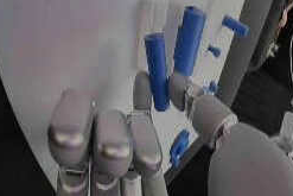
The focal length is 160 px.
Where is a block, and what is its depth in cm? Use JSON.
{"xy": [188, 27], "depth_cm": 14.8}
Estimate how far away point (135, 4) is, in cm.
11.9
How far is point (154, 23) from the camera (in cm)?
14.4
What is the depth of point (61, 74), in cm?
9.9
